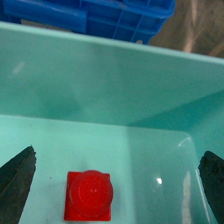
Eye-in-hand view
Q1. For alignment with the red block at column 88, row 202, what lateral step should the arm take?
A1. 0.6in left to line up with the red block at column 88, row 202.

